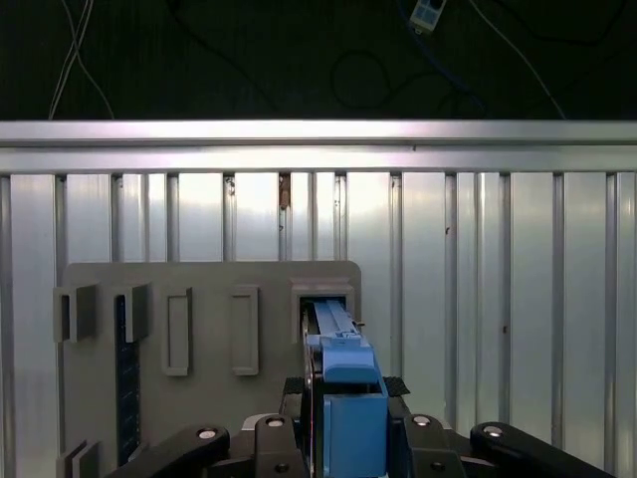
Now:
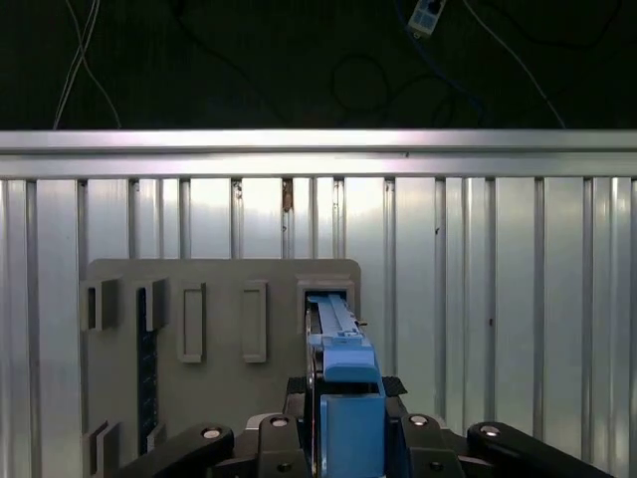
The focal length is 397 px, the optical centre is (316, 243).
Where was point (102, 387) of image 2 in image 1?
[81, 402]
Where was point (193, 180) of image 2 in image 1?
[182, 175]
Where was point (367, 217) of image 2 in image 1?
[371, 216]
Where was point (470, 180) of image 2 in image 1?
[483, 176]
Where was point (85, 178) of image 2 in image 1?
[63, 173]
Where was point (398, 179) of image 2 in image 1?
[405, 174]
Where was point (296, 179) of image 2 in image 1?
[294, 174]
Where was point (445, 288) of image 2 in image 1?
[456, 292]
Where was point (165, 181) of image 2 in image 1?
[151, 177]
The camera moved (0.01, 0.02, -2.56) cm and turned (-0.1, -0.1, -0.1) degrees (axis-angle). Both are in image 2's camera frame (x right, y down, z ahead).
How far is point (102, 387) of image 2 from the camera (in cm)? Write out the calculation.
In image 1: (81, 402)
Lens distortion: small
Without the rotation = (81, 402) rotated by (0.1, 0.1, 0.1) degrees = (82, 401)
Disparity in x = 82 − 102 = -20 px
Pixels from centre = 82 − 316 = -234 px
Depth = (focal length × move right − pixels from centre × move ahead) ÷ disparity = (397 × 0.01 − (-234) × (-2.56)) ÷ (-20) = (3.97 − 599.04) ÷ (-20) = -595.07 ÷ (-20) = 29.8 cm
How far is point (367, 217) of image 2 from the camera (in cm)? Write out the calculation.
In image 1: (371, 216)
Lens distortion: small
Without the rotation = (371, 216) rotated by (0.1, 0.1, 0.1) degrees = (372, 215)
Disparity in x = 372 − 367 = 5 px, too small to triangulate
Depth by eye ≈ 31.1 cm
